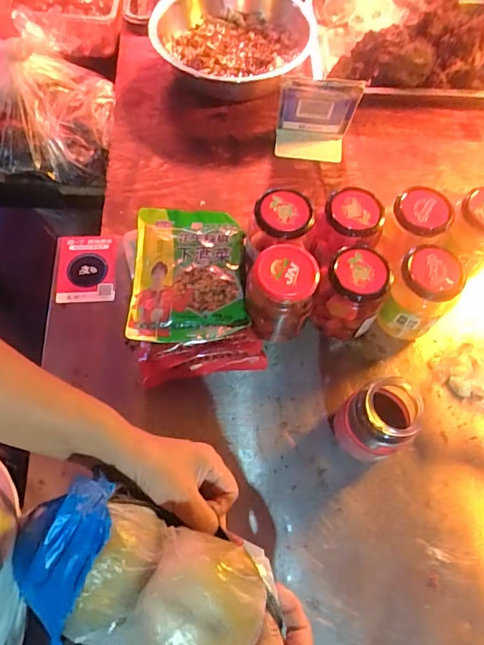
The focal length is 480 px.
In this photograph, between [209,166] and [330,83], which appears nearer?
[330,83]

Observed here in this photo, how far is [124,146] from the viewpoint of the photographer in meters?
0.810

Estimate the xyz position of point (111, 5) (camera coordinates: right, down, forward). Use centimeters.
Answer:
(-26.3, -63.9, 97.2)

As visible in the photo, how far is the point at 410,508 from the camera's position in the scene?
54.4 cm

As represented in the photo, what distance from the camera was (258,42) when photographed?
94.2cm

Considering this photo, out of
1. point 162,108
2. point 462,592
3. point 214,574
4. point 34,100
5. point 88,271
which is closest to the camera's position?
point 214,574

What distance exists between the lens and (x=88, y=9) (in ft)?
3.178

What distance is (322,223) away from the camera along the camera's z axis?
0.610 metres

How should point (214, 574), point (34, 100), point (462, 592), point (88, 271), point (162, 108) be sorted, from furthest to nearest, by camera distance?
point (162, 108), point (34, 100), point (88, 271), point (462, 592), point (214, 574)

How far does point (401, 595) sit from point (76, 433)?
1.252 ft

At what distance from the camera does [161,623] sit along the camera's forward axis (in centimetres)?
31.3

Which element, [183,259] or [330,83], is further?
[330,83]

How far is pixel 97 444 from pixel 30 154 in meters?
0.625

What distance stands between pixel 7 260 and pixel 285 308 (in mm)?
1102

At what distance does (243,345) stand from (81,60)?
0.709 metres

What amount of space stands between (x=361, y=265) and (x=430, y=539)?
0.312m

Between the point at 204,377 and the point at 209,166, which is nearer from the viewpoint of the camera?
the point at 204,377

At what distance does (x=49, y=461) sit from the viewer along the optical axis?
1.823 feet

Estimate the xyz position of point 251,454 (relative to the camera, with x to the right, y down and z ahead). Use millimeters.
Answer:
(11, 155, 563)

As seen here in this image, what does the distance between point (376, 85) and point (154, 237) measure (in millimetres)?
524

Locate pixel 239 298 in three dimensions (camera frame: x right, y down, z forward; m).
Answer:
(-0.003, -0.029, 0.580)

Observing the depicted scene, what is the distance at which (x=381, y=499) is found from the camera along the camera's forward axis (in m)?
0.547

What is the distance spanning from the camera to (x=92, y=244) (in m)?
0.674
